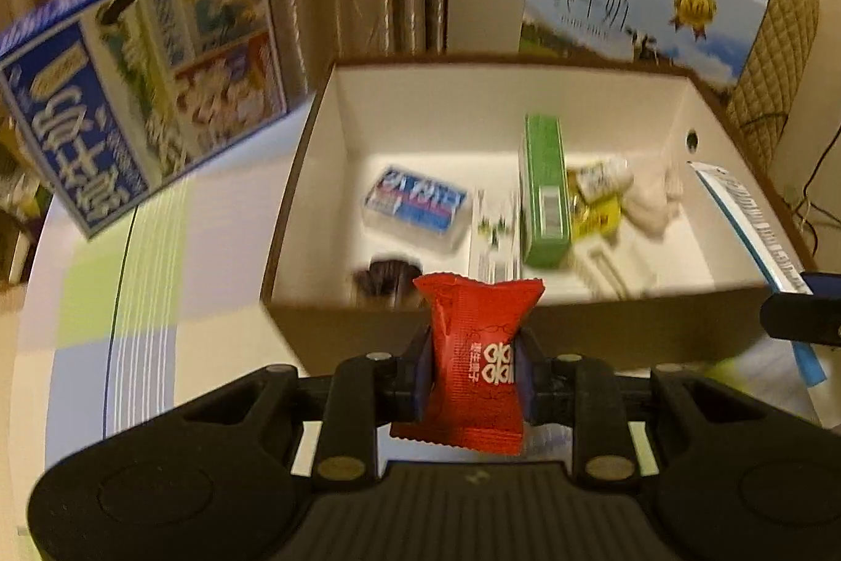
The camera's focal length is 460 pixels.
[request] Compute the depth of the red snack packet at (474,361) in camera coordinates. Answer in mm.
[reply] The depth is 140 mm.
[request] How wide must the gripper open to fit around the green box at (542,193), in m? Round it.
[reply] 0.03 m or so.
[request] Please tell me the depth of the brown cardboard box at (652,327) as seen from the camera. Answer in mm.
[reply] About 253 mm.
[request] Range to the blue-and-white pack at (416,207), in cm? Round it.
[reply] Approximately 37 cm.
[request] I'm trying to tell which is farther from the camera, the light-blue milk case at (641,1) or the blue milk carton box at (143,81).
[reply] That would be the light-blue milk case.
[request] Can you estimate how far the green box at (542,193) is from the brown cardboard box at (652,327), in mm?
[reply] About 135 mm, straight-line.
